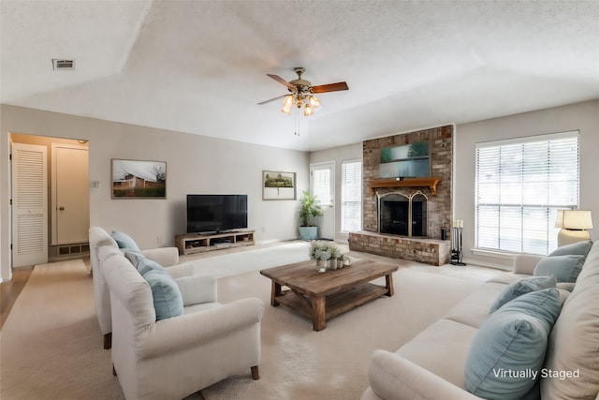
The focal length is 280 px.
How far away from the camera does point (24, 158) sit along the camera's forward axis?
191 inches

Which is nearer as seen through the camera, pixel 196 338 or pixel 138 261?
pixel 196 338

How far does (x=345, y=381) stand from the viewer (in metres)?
1.91

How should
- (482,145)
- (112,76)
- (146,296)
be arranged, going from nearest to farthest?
(146,296) < (112,76) < (482,145)

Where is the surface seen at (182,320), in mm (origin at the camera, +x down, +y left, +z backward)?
(679, 661, -1554)

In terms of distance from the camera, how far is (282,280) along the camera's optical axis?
2.87 meters

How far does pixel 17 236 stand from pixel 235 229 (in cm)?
374

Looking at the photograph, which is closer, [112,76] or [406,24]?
[406,24]

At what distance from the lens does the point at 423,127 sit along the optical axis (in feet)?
18.1

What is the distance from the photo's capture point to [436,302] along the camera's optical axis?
10.7ft

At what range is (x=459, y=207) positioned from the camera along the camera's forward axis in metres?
5.18

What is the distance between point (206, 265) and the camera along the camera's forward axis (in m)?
4.84

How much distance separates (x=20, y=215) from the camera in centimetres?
480

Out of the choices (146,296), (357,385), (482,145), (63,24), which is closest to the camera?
(146,296)

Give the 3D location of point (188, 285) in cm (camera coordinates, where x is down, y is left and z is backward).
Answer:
(69, 90, -225)

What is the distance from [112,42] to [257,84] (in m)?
1.86

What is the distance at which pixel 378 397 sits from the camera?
1.22 m

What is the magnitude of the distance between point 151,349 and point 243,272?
121 inches

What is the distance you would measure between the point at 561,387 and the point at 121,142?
6159 millimetres

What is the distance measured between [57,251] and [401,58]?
22.1 ft

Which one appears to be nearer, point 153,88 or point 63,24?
point 63,24

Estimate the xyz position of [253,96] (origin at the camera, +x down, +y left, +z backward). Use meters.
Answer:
(-1.78, 0.79, -4.73)

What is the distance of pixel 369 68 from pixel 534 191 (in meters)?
3.27
